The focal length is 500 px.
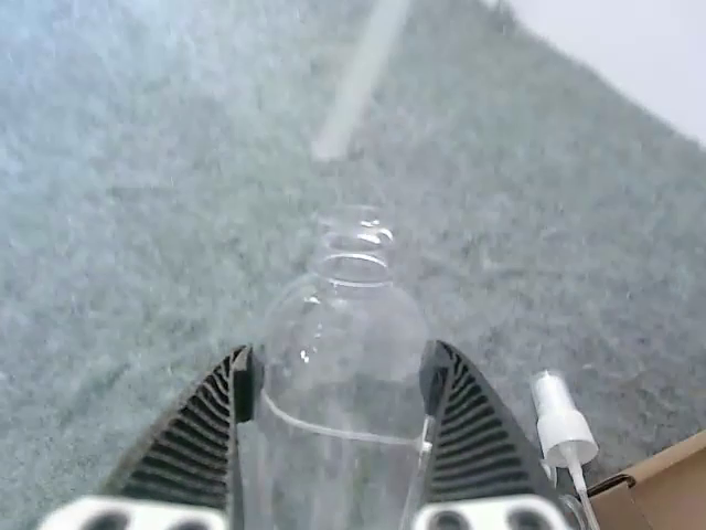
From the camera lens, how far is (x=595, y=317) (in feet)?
0.919

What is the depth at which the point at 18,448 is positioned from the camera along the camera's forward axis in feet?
0.712

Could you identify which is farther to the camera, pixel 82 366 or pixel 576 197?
pixel 576 197

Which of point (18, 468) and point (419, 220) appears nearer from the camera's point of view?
point (18, 468)

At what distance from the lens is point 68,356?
242 mm

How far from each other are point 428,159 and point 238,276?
0.490 ft

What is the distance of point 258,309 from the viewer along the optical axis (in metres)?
0.261

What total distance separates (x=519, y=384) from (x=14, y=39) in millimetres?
431

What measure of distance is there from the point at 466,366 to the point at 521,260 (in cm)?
19.4

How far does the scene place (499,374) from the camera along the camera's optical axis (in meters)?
0.254

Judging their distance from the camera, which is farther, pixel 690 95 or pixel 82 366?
pixel 690 95

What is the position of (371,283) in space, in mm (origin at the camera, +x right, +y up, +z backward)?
(4, -9, -257)

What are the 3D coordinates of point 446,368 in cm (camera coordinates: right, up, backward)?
(2.0, -2.4, -11.9)

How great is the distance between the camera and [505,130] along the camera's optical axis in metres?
0.357

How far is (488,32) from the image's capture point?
0.431 meters

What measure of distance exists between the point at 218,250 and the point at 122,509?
217 mm

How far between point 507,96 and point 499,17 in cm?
10.7

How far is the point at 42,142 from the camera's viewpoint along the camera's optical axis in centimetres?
31.6

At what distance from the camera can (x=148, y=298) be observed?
26.2 centimetres

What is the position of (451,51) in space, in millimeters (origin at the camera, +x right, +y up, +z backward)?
(73, 177, -411)

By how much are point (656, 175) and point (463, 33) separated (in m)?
0.196
